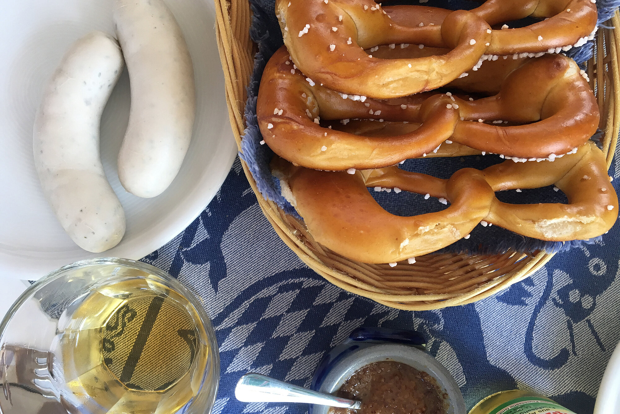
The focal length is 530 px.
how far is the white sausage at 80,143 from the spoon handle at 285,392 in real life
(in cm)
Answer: Straight line: 16.9 cm.
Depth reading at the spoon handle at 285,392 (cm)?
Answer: Estimated at 27.4 cm.
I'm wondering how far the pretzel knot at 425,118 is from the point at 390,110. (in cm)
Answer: Looks like 1.9 cm.
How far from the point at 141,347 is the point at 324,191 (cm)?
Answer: 15.1 cm or so.
